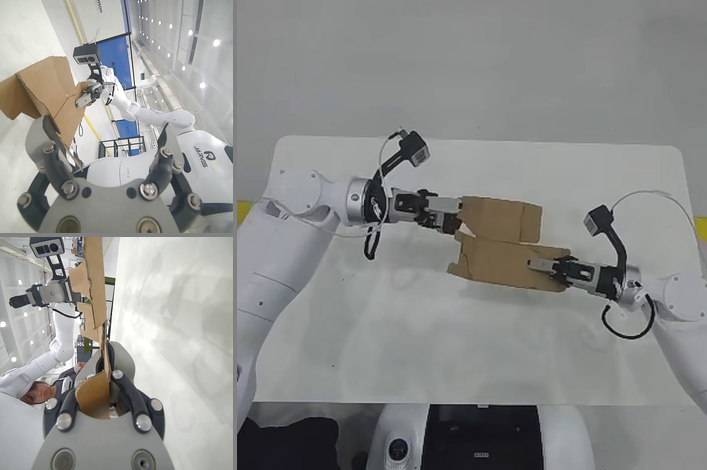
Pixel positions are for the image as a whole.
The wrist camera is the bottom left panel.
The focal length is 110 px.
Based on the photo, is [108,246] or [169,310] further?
[108,246]

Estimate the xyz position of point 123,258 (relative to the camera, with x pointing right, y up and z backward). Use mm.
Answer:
(31, 430, -437)

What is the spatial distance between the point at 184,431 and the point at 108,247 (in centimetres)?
473.2

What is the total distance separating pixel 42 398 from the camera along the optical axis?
2.450ft

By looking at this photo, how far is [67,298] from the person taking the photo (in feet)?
0.77

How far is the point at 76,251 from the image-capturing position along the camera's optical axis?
15.177 ft

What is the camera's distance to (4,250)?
2.94m

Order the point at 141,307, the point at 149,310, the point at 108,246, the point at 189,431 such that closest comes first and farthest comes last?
the point at 189,431, the point at 149,310, the point at 141,307, the point at 108,246

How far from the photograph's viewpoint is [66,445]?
5.1 centimetres

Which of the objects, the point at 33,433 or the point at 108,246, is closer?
the point at 33,433

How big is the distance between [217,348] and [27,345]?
675.4 cm

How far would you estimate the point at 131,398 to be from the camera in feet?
0.23

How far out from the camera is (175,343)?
208mm

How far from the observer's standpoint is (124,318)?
1.509ft

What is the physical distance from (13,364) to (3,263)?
4.13 m

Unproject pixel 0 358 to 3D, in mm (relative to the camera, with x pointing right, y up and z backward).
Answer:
(-4556, -232, -3558)
